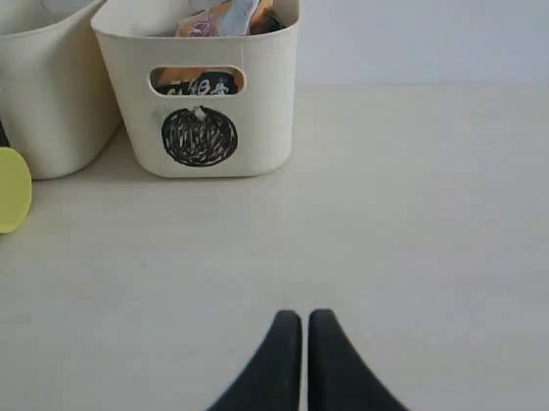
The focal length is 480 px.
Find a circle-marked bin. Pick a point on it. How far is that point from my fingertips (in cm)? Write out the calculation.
Where the fingertips would meet: pixel (309, 342), depth ≈ 12.0 cm
Circle-marked bin: pixel (220, 136), depth ≈ 44.1 cm
Ahead = object depth - fingertip depth = 44.1 - 12.0 = 32.1 cm
Right of the fingertips ≈ -8.3 cm
Down from the fingertips ≈ -10.4 cm
Straight-line distance = √(ahead² + right² + down²) = √(32.1² + (-8.3)² + (-10.4)²) = 34.7 cm
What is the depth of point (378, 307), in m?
0.35
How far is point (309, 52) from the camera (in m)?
0.64
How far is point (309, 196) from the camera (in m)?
0.46
